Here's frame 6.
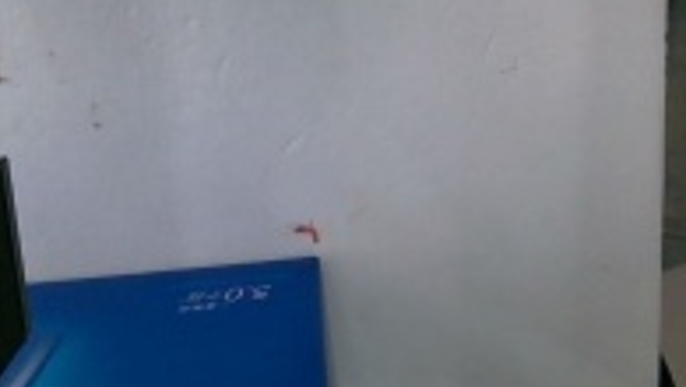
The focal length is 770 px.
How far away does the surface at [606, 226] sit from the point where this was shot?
12.5 inches.
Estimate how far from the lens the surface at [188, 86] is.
11.3 inches.
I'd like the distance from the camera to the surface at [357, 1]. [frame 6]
11.1 inches.
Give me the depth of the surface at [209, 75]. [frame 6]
11.3 inches.
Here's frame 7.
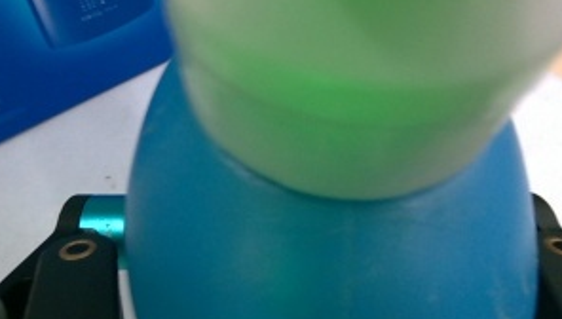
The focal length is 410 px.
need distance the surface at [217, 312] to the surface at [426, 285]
1.2 inches.
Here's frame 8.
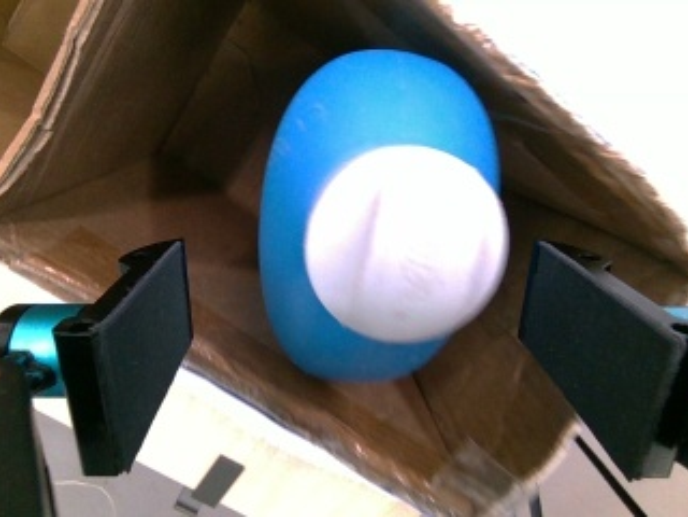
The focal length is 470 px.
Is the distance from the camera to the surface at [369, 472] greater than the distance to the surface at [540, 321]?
Yes.
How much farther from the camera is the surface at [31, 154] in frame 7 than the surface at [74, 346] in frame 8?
7.1 inches.
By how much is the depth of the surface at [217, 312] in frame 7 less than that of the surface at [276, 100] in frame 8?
7.1 inches.
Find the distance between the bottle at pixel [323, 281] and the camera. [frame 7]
2.4 inches.
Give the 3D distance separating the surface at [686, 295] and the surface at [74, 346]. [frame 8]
5.2 inches.
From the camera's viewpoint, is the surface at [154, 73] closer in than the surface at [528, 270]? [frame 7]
No.
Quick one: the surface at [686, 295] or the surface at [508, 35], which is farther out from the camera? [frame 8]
The surface at [508, 35].
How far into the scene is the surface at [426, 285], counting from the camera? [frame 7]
2.4 inches.
